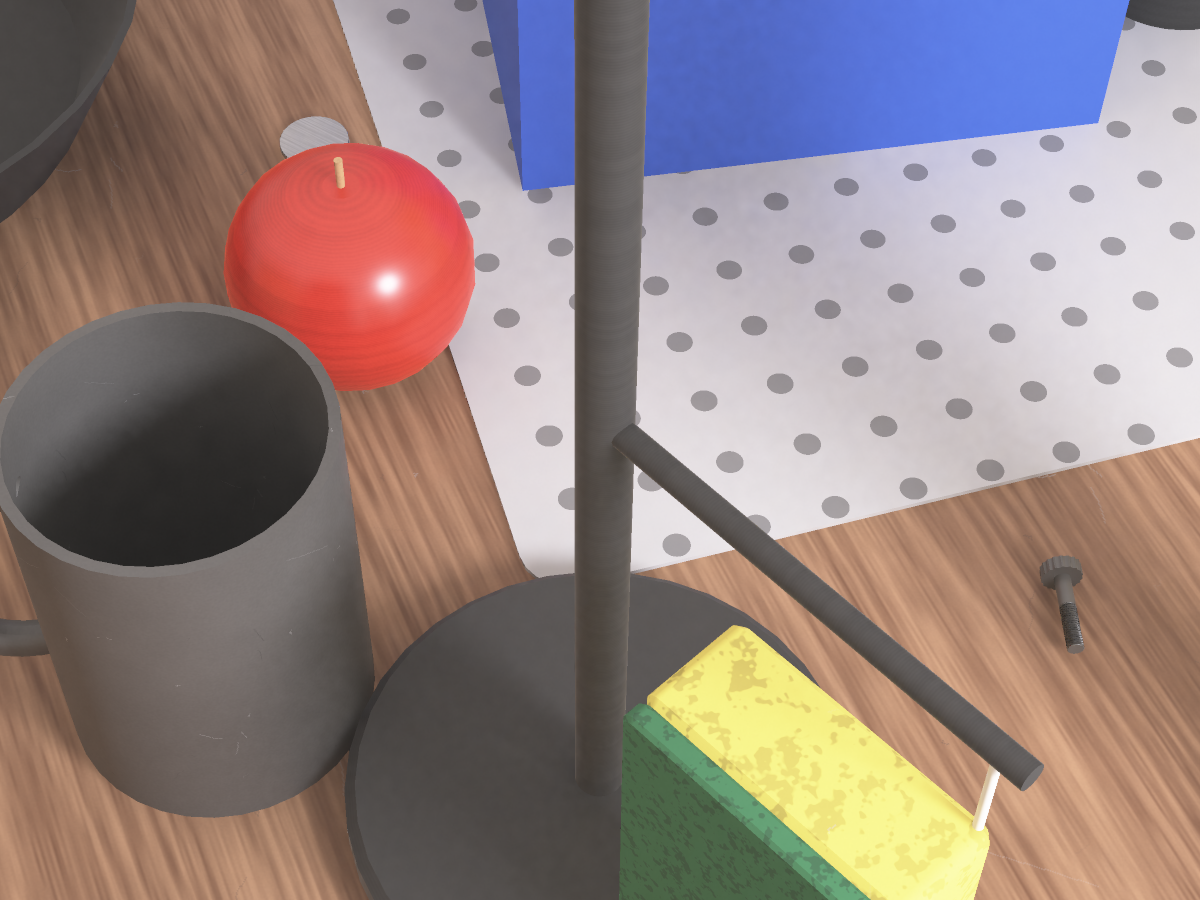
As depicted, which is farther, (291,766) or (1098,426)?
(1098,426)

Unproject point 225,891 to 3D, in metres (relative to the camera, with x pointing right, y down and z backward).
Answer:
(-0.099, 0.116, -0.583)

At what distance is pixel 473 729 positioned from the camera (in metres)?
0.598

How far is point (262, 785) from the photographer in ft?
1.932

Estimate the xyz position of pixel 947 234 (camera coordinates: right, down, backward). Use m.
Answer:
(0.114, -0.071, -0.729)

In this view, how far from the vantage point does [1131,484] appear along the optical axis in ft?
2.193

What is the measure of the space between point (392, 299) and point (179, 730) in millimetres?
146

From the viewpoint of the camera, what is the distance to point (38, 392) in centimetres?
55.0

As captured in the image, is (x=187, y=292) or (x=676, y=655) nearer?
(x=676, y=655)

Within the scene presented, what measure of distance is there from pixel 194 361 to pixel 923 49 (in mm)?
278

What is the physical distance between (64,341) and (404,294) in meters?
0.120

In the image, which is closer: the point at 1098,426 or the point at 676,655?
the point at 676,655

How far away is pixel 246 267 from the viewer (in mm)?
646

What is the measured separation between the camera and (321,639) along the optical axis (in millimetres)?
561

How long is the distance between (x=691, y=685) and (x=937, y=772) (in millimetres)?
166

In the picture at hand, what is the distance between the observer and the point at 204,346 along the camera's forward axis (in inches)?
22.34

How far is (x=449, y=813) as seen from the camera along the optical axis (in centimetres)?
58.2
